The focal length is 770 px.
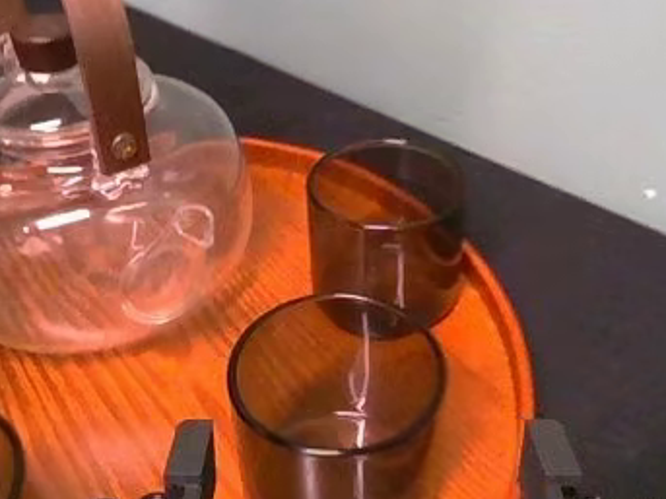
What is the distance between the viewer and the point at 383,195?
0.34 m

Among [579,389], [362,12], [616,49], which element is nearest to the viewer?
[579,389]

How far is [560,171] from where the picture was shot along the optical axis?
43.2cm

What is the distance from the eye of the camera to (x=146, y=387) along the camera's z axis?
1.016 feet

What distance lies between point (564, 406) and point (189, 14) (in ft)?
1.54

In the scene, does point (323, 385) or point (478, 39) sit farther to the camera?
point (478, 39)

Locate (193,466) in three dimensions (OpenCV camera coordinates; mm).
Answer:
(-30, 46, 164)

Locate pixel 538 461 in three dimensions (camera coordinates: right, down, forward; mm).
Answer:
(44, 45, 166)

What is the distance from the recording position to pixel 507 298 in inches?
13.83

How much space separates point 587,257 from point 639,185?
5.8 cm

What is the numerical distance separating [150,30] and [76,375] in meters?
0.40

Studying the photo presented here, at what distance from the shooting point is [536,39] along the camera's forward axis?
40.3 centimetres

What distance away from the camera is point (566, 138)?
1.375 ft

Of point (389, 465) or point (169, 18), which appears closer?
point (389, 465)

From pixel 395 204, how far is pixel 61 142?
0.14 metres

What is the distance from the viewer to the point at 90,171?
0.29 metres

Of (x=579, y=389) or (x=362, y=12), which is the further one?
(x=362, y=12)

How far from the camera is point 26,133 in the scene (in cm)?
28.9

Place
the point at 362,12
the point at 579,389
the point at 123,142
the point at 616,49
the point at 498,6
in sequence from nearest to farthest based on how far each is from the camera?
1. the point at 123,142
2. the point at 579,389
3. the point at 616,49
4. the point at 498,6
5. the point at 362,12

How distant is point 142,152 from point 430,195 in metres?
0.12

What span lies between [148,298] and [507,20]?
248 mm

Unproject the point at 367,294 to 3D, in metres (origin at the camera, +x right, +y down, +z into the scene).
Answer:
(0.015, 0.018, 0.321)

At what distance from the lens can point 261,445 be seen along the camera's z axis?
0.715 ft
